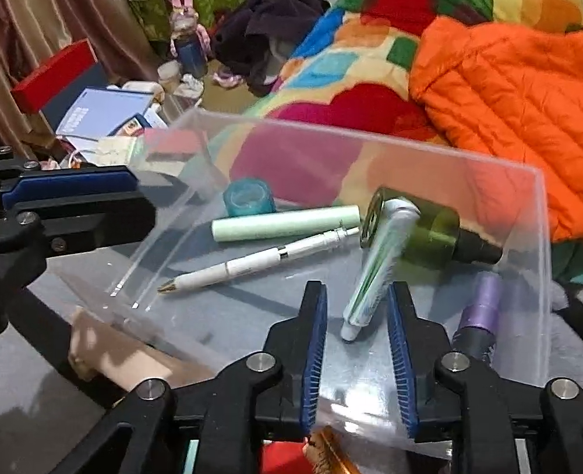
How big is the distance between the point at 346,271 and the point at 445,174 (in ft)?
0.296

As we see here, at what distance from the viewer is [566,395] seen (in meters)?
0.056

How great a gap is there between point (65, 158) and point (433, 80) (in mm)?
856

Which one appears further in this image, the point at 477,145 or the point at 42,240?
the point at 477,145

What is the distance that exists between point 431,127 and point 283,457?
428 millimetres

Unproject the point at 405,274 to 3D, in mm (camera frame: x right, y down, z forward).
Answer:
(74, 26, 228)

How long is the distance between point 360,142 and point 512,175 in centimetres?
9.6

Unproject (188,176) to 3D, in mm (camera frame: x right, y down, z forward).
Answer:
(-85, -48, 284)

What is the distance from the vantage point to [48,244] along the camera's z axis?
0.307 ft

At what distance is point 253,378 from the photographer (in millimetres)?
77

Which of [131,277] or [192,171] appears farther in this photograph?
[192,171]

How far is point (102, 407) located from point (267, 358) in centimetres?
18.5

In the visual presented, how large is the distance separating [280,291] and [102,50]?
6.097 feet

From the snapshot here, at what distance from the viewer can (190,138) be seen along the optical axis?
0.271 meters

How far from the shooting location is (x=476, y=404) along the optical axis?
0.061 meters

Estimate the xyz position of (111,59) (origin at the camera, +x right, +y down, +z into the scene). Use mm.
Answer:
(-972, -871, 1530)

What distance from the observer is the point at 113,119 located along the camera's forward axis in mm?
784

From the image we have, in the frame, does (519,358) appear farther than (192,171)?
No

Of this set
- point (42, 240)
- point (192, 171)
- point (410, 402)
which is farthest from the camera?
point (192, 171)

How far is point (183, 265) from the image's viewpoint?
26.5cm

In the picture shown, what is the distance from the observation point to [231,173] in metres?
0.295

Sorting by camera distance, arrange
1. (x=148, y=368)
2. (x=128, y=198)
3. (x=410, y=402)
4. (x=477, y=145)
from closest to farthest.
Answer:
(x=410, y=402) < (x=128, y=198) < (x=148, y=368) < (x=477, y=145)

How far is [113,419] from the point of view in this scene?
0.212ft
